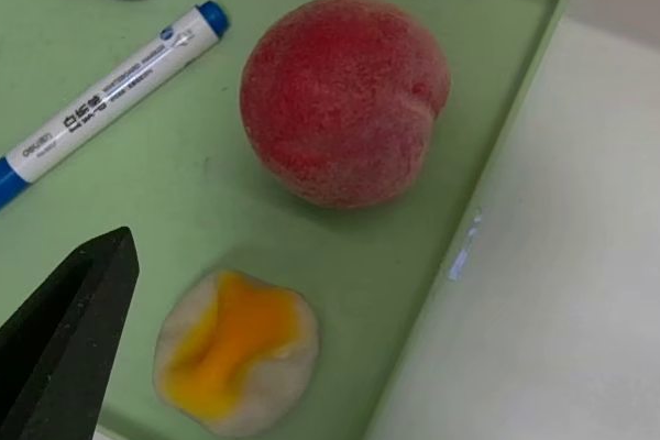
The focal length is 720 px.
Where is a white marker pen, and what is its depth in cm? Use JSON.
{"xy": [187, 37], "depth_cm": 28.8}
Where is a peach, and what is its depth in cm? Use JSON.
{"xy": [343, 92], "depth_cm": 21.7}
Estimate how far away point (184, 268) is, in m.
0.292
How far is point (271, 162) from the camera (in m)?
0.241
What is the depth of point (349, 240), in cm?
28.4
